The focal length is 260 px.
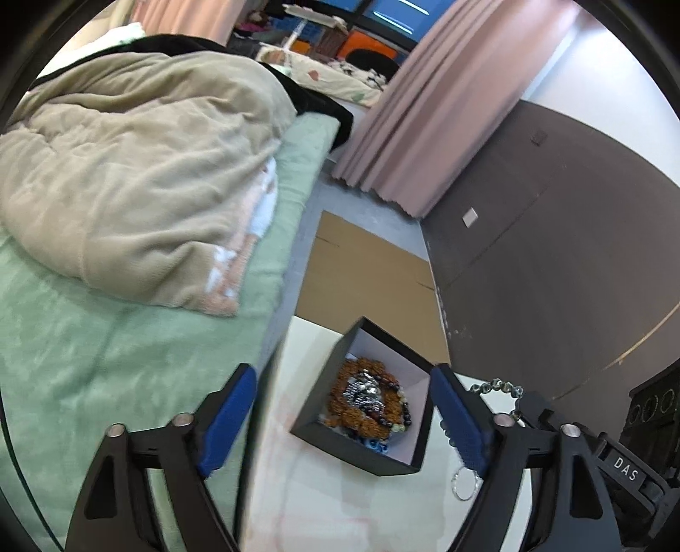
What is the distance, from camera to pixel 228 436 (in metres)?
0.075

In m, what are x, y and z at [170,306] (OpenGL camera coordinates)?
(-0.167, -0.011, -0.217)

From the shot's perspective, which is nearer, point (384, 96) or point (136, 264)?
point (136, 264)

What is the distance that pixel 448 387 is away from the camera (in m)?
0.093

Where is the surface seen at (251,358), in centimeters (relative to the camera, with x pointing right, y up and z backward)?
(-8.9, -6.2, -24.1)

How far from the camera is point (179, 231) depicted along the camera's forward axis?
8.41 inches

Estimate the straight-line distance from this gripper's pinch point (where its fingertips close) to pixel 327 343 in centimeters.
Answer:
15.2

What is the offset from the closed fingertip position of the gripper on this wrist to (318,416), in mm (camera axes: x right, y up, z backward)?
(-17, -51, -39)

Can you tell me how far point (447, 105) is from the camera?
1073 mm

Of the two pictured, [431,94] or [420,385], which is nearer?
[420,385]

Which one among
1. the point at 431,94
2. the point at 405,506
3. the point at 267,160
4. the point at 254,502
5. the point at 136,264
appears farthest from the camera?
the point at 431,94

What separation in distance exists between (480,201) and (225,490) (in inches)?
59.04

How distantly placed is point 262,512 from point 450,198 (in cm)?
173.5

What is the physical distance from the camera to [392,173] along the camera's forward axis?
1458 mm

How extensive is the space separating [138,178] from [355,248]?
3.505 feet

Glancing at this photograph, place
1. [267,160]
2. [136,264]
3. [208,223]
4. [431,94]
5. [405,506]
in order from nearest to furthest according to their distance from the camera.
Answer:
[136,264], [405,506], [208,223], [267,160], [431,94]

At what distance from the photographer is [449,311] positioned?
118.3cm

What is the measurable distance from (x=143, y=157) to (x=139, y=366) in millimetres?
243

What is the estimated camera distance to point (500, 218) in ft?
3.410

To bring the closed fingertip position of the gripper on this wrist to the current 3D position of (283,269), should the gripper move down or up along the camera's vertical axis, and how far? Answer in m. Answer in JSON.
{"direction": "up", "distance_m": 0.069}

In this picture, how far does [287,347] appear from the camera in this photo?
0.257 metres

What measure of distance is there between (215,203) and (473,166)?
159.7 cm

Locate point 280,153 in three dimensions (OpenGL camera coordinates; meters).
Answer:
(-0.141, 0.325, -0.526)

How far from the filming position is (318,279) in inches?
38.81

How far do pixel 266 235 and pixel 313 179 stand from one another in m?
0.255

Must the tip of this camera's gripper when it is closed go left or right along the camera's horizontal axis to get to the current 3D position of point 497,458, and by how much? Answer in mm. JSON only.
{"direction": "right", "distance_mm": 45}

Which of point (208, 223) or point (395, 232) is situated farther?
point (395, 232)
